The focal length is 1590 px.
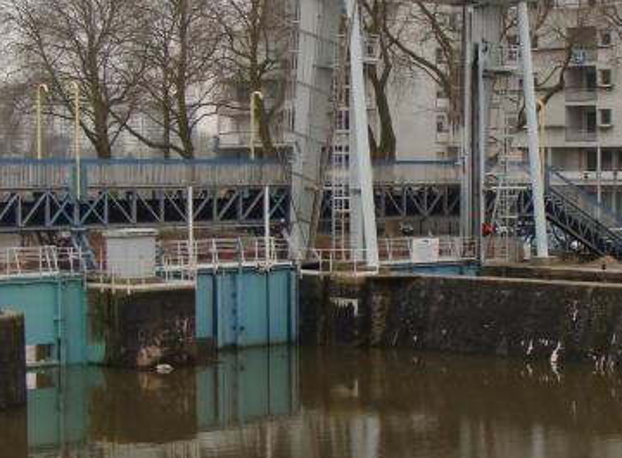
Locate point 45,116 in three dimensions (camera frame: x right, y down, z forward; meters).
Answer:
(-10.60, -4.48, 64.68)

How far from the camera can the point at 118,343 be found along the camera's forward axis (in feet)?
124

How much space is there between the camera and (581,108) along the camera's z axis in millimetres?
69174

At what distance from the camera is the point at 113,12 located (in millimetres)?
54767

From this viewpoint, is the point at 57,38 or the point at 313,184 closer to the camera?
the point at 313,184

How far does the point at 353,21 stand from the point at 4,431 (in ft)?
52.3

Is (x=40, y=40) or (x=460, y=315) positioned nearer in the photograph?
(x=460, y=315)

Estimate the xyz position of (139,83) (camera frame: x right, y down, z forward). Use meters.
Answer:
(-5.83, -4.92, 54.86)

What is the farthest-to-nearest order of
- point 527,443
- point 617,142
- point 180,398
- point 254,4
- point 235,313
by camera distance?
point 617,142 > point 254,4 > point 235,313 > point 180,398 > point 527,443

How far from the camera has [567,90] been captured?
6924 cm

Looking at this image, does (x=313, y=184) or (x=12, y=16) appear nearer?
(x=313, y=184)

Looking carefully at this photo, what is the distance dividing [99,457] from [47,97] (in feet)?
99.4

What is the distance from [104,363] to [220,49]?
2148 cm

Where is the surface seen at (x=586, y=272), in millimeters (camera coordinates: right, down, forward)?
(7082, 1105, 40636)

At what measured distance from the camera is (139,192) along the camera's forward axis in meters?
44.4

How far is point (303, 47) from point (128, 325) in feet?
30.8

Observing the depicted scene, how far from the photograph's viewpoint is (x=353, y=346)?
135 ft

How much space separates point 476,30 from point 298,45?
5142 millimetres

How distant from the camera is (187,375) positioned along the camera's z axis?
37.2 meters

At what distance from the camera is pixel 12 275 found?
37.5 metres

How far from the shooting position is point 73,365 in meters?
38.3

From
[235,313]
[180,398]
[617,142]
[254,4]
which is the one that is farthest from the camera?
[617,142]

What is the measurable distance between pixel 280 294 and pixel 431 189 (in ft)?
35.5
